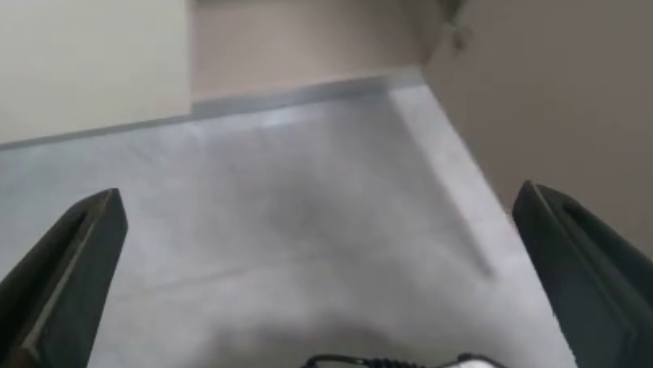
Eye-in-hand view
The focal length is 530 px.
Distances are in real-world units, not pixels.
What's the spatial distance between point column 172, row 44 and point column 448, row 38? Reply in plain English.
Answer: Best guess: 39.3 cm.
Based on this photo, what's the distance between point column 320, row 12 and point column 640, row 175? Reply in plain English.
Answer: Around 50.5 cm, point to point.
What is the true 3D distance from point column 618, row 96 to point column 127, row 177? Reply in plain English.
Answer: Straight line: 65.5 cm.
